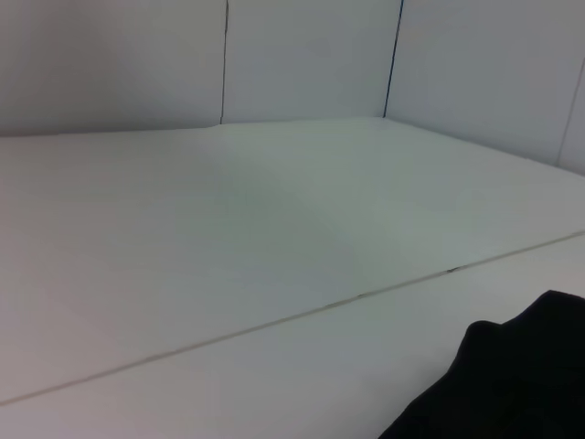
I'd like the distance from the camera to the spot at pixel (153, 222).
Its depth is about 55.6 cm.
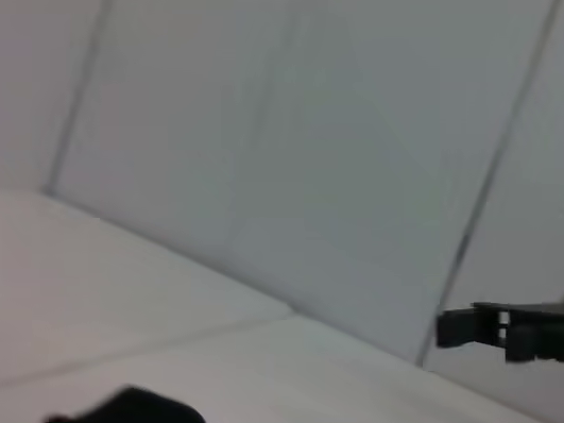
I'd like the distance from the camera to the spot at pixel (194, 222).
Its depth is about 115.8 cm.
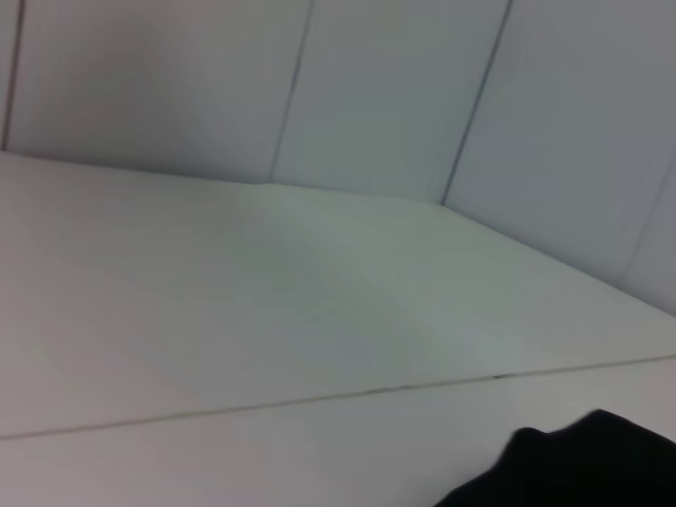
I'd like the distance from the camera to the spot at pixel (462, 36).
Its depth is about 117.1 cm.
